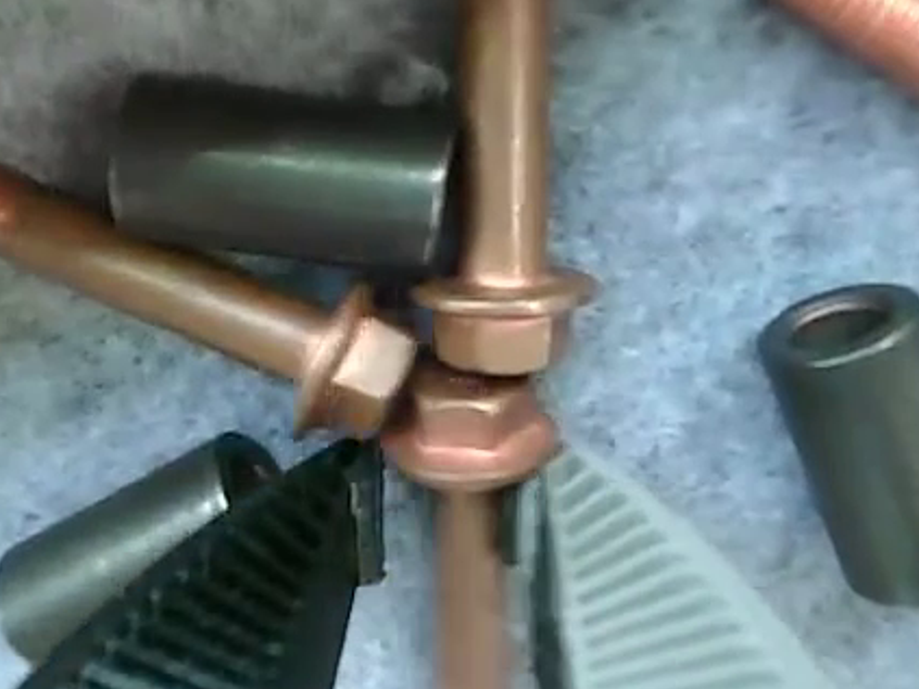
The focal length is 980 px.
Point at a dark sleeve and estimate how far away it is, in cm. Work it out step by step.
Position in the image: (283, 177)
Edge pixels: (110, 159), (451, 195)
Size in pixels = √((451 − 110)² + (195 − 159)²) = 343 px
Actual size ≈ 3.2 cm
Depth = focal length × actual size ÷ size in pixels = 980 × 3.2 ÷ 343 = 9.1 cm
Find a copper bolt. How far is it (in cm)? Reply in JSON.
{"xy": [470, 659], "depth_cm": 11.6}
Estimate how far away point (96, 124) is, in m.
0.102
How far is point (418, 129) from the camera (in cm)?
9.3
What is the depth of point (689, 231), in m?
0.109
